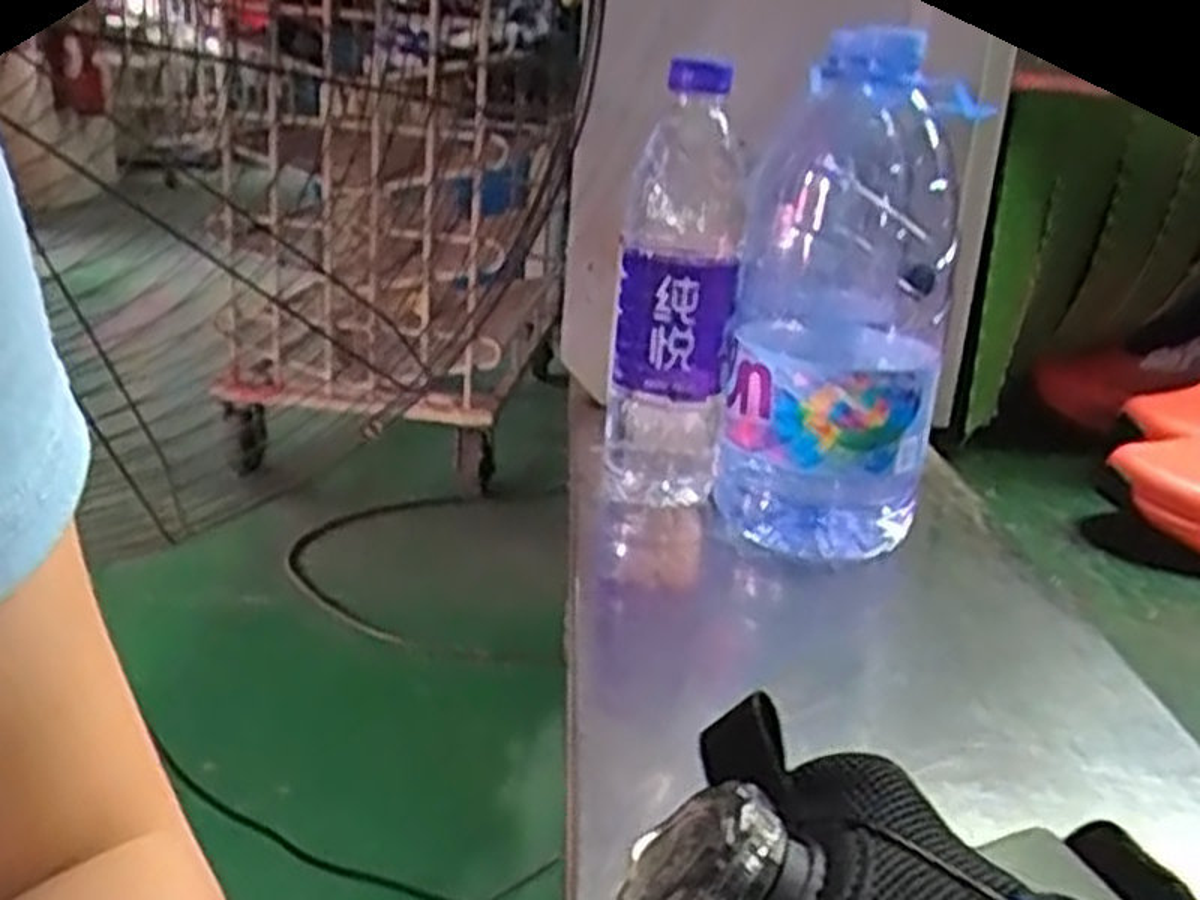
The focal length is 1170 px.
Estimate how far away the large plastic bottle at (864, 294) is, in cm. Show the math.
Opposite edges: (892, 27), (796, 557)
True size ≈ 26.9 cm
Size in the image = √((892 - 796)² + (557 - 27)²) = 539 px
Distance = focal length × true size / size in the image = 1170 × 26.9 / 539 = 58.4 cm
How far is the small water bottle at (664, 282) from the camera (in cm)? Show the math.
Opposite edges: (698, 56), (646, 506)
True size ≈ 23.4 cm
Size in the image = √((698 - 646)² + (506 - 56)²) = 453 px
Distance = focal length × true size / size in the image = 1170 × 23.4 / 453 = 60.4 cm
